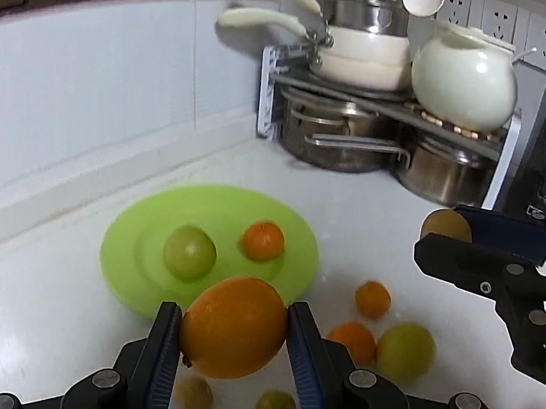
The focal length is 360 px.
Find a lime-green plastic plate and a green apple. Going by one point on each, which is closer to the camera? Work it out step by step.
Lime-green plastic plate: pixel (126, 241), depth ~ 37.0 cm
Green apple: pixel (189, 253), depth ~ 32.2 cm
Depths: 32.2 < 37.0
Closer: green apple
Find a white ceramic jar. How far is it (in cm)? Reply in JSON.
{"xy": [463, 79], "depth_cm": 34.6}
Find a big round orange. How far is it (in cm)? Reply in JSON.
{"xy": [233, 327], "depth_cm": 10.5}
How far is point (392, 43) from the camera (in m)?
0.444
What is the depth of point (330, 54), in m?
0.482
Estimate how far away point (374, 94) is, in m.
0.454
